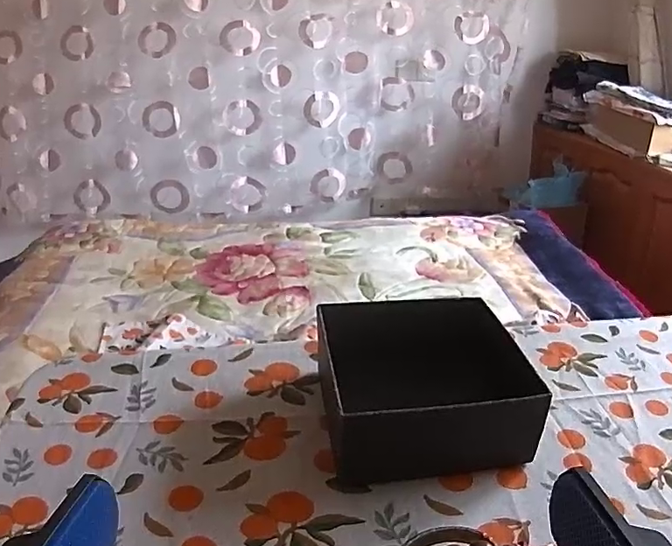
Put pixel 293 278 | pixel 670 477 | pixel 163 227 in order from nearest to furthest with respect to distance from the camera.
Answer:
1. pixel 670 477
2. pixel 293 278
3. pixel 163 227

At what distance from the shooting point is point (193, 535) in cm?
26.2

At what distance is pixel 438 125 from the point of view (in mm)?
2196

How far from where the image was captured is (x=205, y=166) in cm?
211.0

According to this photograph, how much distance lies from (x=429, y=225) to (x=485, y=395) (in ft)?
3.771

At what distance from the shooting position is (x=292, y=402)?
1.233 feet

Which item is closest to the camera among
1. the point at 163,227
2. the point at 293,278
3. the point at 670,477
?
the point at 670,477

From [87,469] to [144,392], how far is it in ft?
0.286

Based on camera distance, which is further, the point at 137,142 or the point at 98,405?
the point at 137,142

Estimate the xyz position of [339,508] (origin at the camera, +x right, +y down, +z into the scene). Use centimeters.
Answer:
(0.2, 13.4, 28.6)

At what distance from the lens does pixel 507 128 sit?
7.389 ft

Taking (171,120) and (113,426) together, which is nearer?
(113,426)

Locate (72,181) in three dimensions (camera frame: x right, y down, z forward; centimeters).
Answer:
(-107.8, -39.5, 200.9)

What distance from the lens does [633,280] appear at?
1.716 metres

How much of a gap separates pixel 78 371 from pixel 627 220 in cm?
185.8

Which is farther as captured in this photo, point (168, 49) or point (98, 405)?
point (168, 49)

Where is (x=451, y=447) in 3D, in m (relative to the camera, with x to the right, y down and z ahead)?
(0.067, 0.100, 0.295)

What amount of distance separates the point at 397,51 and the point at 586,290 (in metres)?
1.334

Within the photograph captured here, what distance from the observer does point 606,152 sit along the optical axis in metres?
1.822

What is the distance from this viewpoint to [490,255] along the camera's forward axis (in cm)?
135.4

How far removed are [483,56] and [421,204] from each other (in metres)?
0.708

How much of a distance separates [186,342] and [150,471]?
0.640 meters

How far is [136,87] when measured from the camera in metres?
1.928
